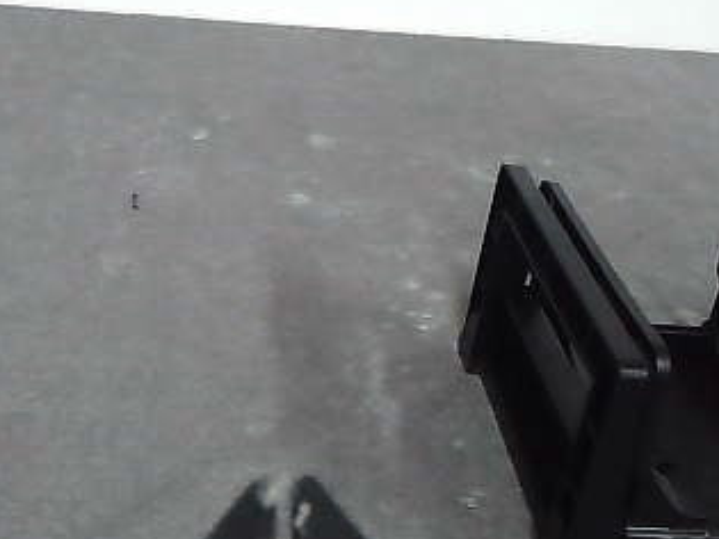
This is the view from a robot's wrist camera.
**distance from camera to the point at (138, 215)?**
The point at (138, 215) sits about 451 millimeters away.

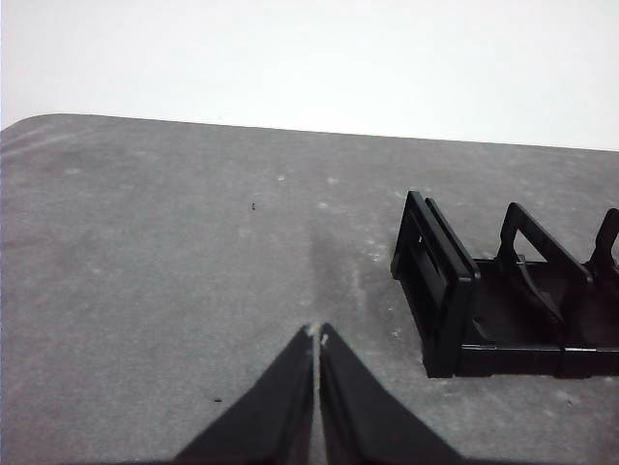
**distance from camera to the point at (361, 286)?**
The point at (361, 286) sits about 361 millimeters away.

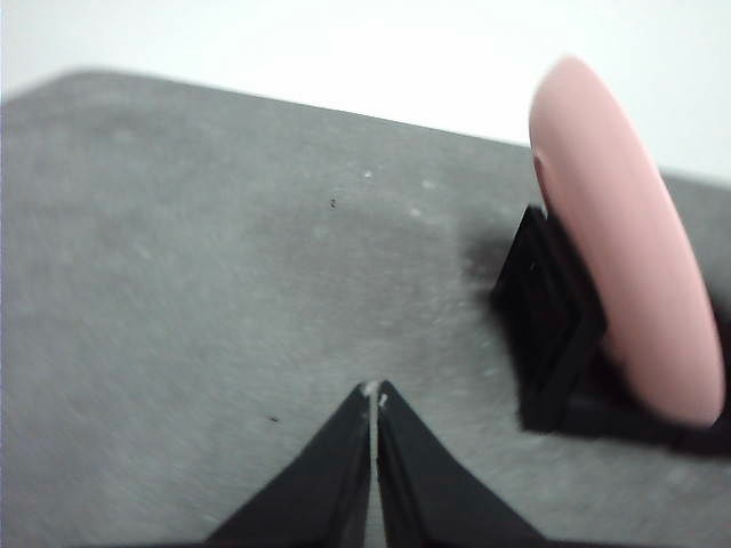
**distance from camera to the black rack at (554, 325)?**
The black rack at (554, 325) sits about 276 millimeters away.

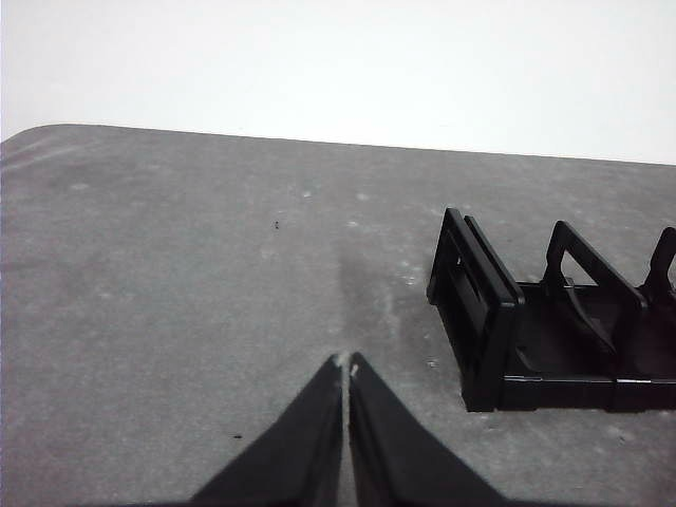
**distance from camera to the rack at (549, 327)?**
The rack at (549, 327) sits about 352 millimeters away.

